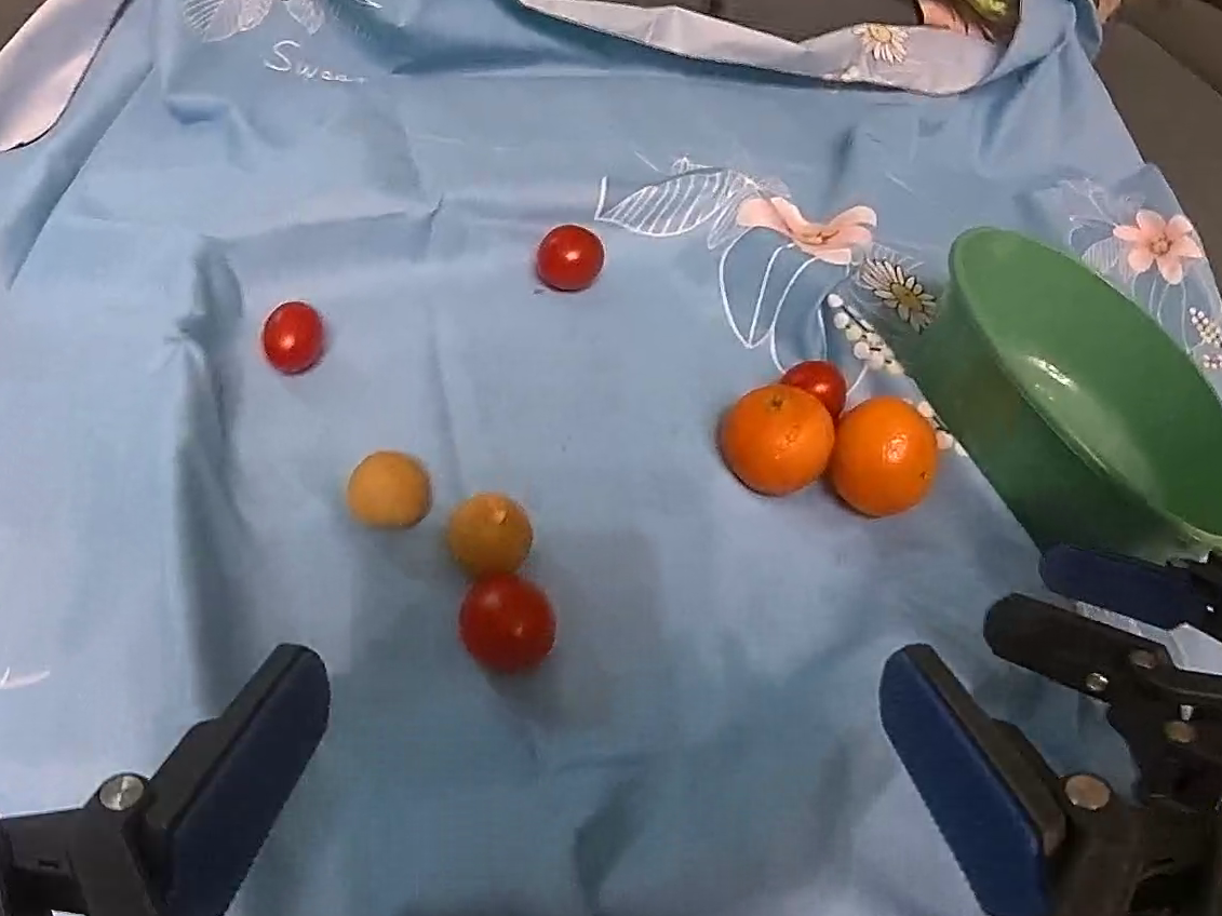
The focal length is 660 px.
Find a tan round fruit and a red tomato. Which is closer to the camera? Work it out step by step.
Tan round fruit: at (392, 484), depth ≈ 20.0 cm
Red tomato: at (506, 625), depth ≈ 17.7 cm
Comparison: 17.7 < 20.0
Closer: red tomato
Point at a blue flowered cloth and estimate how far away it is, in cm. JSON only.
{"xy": [639, 899], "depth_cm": 12.7}
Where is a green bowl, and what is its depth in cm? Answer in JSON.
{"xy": [1100, 435], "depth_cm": 32.7}
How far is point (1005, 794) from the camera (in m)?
0.065
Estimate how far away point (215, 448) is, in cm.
19.7
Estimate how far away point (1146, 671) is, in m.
0.108
